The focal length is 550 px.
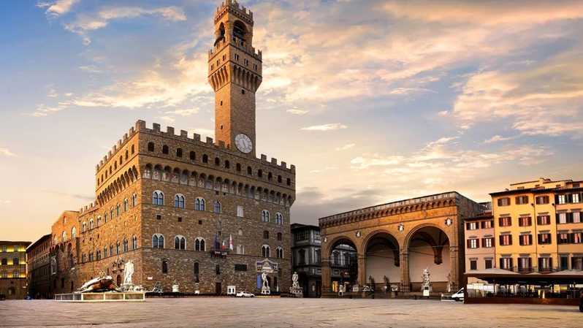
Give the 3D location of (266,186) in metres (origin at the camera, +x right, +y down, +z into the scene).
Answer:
(-3.22, 2.89, 69.88)

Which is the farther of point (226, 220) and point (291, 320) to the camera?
point (226, 220)

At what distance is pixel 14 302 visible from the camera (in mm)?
46781

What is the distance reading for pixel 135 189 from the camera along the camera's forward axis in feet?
190

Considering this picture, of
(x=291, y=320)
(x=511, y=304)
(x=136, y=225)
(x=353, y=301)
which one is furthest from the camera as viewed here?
(x=136, y=225)

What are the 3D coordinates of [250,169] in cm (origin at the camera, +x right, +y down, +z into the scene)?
(-505, 64, 6825)

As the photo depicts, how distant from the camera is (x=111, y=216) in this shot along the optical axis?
65.4 meters

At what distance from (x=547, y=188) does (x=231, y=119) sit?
36.6 metres

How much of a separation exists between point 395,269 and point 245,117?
26881 mm

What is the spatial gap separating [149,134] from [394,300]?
29.9 meters

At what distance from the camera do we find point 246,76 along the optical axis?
71312 millimetres

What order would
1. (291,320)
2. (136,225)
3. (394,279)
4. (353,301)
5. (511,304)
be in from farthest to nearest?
(394,279) → (136,225) → (353,301) → (511,304) → (291,320)

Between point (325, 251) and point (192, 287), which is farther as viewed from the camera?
point (325, 251)

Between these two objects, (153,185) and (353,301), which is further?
(153,185)

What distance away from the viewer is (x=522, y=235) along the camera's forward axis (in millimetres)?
51125

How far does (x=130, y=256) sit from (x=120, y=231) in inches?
198

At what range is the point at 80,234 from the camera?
75.8 metres

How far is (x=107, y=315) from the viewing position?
21062 mm

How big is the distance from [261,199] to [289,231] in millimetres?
6518

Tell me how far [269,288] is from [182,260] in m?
13.3

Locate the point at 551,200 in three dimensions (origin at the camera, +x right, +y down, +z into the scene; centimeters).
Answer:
(2366, 333, 4988)

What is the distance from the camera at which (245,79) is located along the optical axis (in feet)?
234

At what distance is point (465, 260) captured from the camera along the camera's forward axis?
56375 mm
